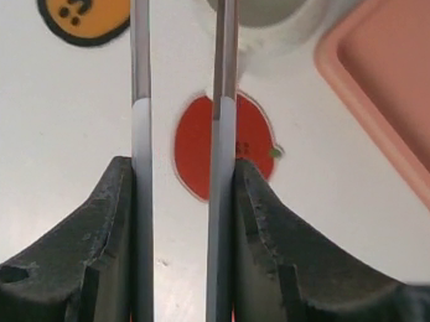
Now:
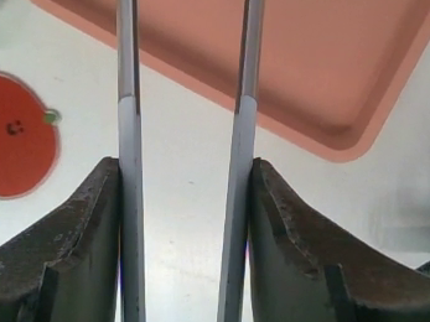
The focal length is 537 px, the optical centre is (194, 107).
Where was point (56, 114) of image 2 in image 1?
[281, 152]
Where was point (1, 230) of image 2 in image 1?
[184, 226]
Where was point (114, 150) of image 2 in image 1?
[316, 204]
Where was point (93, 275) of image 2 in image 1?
on the gripper
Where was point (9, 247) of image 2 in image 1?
on the gripper
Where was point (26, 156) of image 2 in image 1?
hidden
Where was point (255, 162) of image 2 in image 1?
on the gripper
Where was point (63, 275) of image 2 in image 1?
on the gripper
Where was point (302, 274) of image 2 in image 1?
on the gripper
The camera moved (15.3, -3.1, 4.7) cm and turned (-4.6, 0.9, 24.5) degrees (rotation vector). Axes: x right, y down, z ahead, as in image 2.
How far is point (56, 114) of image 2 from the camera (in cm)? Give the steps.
Match in image 1: (281, 152)
Lens distortion: small
With the camera's turn undone = (281, 152) rotated by (4.6, -0.9, -24.5) degrees = (274, 72)
Disparity in x = 274 - 56 = 218 px
Pixels from centre = 274 - 194 = 80 px
Depth = (focal length · move right - pixels from centre · move ahead) / disparity = (537 · 15.3 - 80 · 4.7) / 218 = (8216.1 - 376) / 218 = 7840.1 / 218 = 36.0 cm
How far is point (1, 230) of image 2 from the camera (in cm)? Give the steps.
Match in image 1: (184, 226)
Lens distortion: small
With the camera's turn undone = (184, 226) rotated by (4.6, -0.9, -24.5) degrees = (217, 178)
Disparity in x = 217 - 1 = 216 px
Pixels from centre = 217 - 194 = 23 px
Depth = (focal length · move right - pixels from centre · move ahead) / disparity = (537 · 15.3 - 23 · 4.7) / 216 = (8216.1 - 108.1) / 216 = 8108 / 216 = 37.5 cm
